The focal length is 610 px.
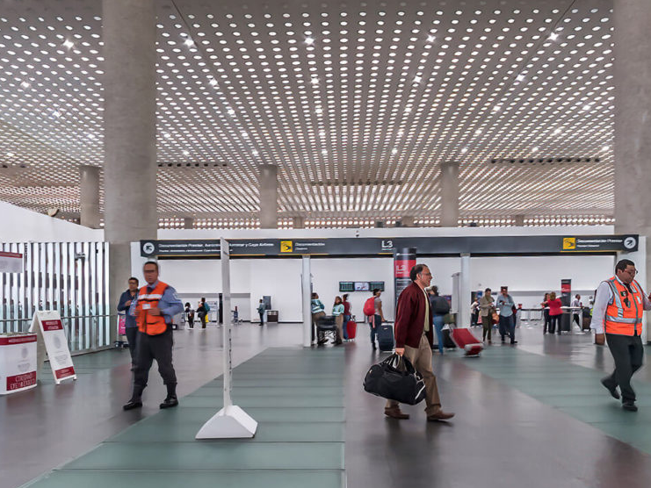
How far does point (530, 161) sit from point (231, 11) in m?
24.4

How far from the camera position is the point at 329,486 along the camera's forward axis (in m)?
4.16

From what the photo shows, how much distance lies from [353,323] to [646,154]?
9.43 metres

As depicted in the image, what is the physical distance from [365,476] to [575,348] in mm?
12439

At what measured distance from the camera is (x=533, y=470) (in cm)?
446

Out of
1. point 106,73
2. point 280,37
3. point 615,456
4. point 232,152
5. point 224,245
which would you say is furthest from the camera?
point 232,152

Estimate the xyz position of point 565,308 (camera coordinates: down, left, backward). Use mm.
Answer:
(2531, -9411, -23292)

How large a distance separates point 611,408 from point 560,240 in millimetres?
9258

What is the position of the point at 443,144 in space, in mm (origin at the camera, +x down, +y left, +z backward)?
(-5565, -6590, -33657)

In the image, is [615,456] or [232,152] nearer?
[615,456]

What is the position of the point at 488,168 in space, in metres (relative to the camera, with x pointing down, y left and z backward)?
(-5.00, -10.72, -39.51)

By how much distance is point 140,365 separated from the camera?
24.0ft

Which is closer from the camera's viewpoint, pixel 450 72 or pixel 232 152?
pixel 450 72

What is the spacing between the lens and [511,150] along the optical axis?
3494cm

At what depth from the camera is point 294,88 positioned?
25.1 metres

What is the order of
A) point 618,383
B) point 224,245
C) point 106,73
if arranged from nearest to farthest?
point 224,245, point 618,383, point 106,73

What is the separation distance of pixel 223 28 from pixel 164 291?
15.0 metres

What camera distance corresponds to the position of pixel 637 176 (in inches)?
569

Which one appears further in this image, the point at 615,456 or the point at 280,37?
the point at 280,37

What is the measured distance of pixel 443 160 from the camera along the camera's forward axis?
122ft

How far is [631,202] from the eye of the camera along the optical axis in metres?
14.6

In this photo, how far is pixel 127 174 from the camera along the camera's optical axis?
15.0 meters

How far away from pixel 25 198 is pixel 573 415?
5286 centimetres
